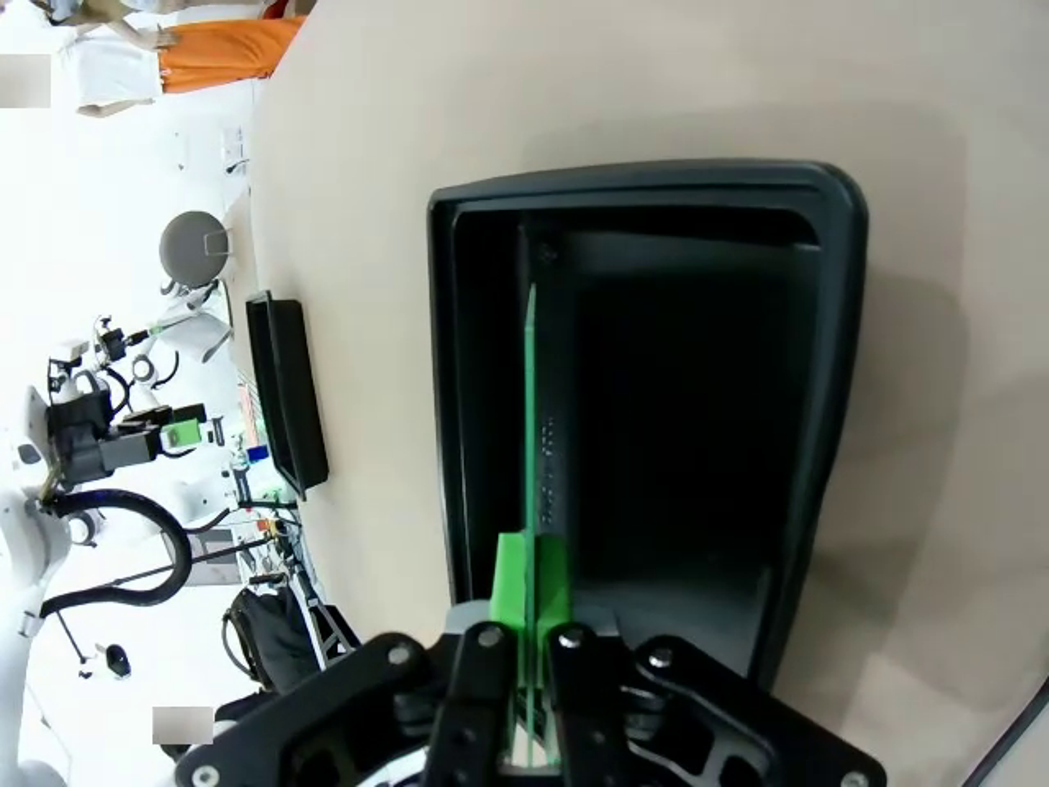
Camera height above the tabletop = 117 mm
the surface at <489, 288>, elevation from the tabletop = 16 mm
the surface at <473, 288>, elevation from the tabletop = 22 mm
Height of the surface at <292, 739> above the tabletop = 116 mm
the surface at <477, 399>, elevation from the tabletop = 23 mm
